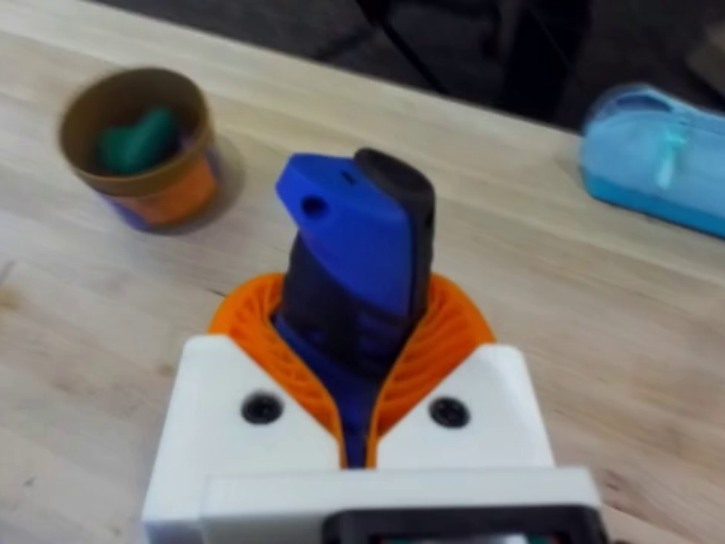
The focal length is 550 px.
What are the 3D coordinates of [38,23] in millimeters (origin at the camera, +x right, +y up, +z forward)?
(-427, 328, 705)

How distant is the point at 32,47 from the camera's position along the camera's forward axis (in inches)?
26.98

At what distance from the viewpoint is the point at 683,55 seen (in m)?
1.84

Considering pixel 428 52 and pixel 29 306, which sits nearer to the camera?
pixel 29 306

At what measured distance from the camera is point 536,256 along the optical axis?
53.4cm

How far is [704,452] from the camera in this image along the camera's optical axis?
448 mm

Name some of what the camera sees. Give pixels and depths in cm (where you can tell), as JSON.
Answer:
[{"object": "screwdriver", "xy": [357, 248]}, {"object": "orange-brown bucket", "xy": [171, 195], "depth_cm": 49.9}]

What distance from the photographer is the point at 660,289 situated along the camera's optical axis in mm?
516

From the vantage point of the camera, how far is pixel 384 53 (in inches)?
72.85

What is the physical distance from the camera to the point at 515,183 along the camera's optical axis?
0.57 meters

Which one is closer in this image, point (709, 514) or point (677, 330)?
point (709, 514)

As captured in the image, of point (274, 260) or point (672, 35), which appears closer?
point (274, 260)

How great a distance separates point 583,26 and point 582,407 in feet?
3.26

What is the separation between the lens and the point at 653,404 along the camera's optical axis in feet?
1.53

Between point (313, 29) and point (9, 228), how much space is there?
1.61 meters

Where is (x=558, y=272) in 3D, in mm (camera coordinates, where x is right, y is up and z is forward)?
(183, -1, 525)

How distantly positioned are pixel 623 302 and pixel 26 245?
57.7 centimetres

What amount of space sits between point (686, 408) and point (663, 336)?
6.3cm
